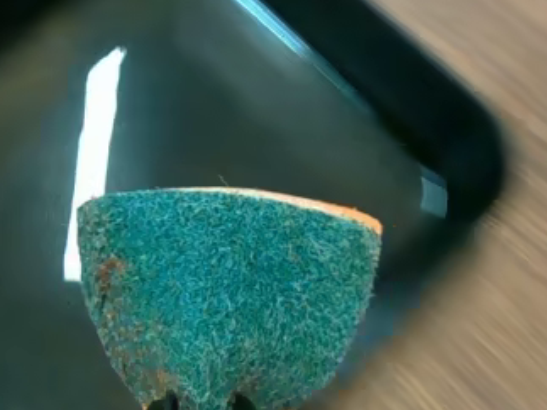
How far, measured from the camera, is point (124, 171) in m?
0.211

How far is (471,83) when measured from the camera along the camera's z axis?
248mm

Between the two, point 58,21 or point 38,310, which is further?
point 58,21

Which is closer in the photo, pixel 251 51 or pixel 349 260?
pixel 349 260

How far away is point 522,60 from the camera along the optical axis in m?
0.256

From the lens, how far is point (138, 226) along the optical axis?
9.6cm

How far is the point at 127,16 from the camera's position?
0.229m

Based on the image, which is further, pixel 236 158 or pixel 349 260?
pixel 236 158

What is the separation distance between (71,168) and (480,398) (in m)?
0.178

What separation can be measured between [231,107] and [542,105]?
0.436ft

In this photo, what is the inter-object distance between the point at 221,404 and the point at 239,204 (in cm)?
3.4

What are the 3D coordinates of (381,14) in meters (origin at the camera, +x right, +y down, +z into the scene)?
(0.036, -0.065, 0.198)

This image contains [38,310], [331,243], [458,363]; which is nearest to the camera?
[331,243]

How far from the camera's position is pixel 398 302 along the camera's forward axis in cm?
21.7

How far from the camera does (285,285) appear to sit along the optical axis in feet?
0.308

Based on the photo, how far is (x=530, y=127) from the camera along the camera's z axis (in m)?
0.247

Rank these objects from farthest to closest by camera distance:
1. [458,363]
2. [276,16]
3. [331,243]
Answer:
[276,16], [458,363], [331,243]

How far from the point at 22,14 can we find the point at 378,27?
14.0cm

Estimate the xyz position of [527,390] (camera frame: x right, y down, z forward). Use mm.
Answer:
(94, 70, 215)

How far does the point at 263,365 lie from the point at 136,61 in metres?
0.168

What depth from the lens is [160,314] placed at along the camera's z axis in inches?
3.56

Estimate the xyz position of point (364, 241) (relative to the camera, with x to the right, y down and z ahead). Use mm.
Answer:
(16, 7, 104)

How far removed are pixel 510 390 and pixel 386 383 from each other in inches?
1.85
